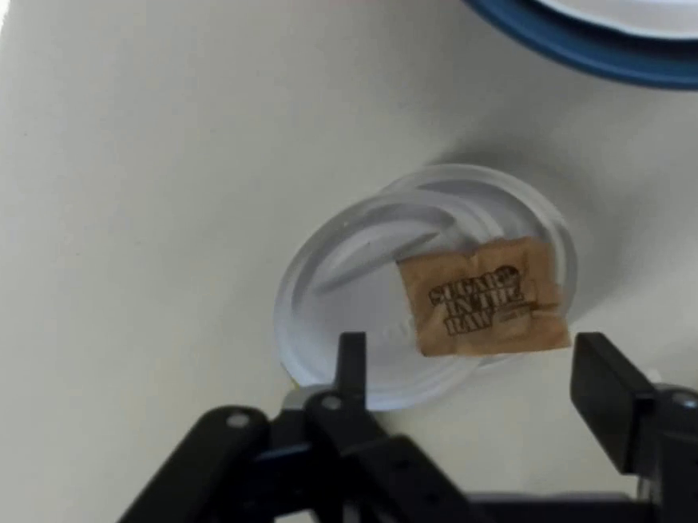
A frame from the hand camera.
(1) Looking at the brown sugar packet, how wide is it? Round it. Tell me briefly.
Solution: A grasp on the brown sugar packet requires a jaw opening of about 6 cm.
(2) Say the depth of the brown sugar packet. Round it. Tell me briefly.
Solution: The camera sees the brown sugar packet at a depth of 22 cm.
